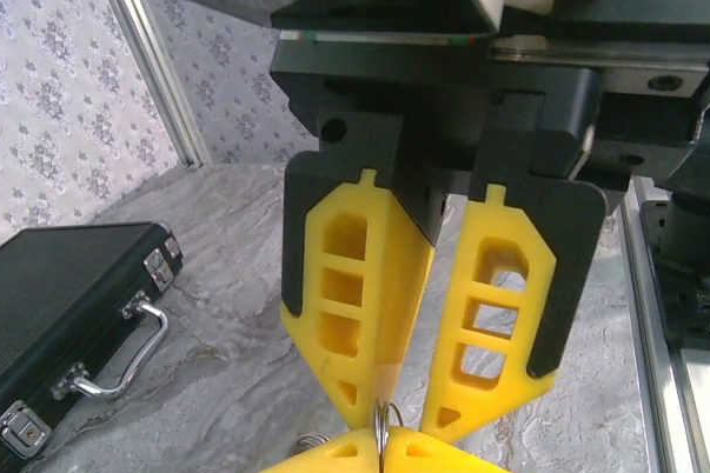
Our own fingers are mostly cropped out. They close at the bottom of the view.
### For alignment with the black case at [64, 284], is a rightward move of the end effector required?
Nope

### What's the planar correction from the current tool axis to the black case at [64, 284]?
Left 29.3 cm; down 11.5 cm

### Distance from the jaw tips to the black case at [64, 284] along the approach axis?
31.4 cm

